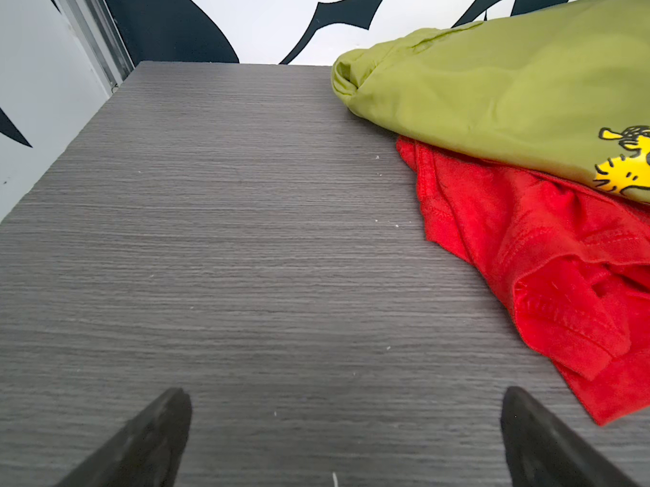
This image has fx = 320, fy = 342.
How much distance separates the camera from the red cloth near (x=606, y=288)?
Approx. 17.2 cm
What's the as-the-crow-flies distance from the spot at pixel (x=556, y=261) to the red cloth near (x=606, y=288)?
Approx. 4.0 cm
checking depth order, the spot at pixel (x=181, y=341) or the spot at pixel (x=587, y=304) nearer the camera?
The spot at pixel (x=587, y=304)
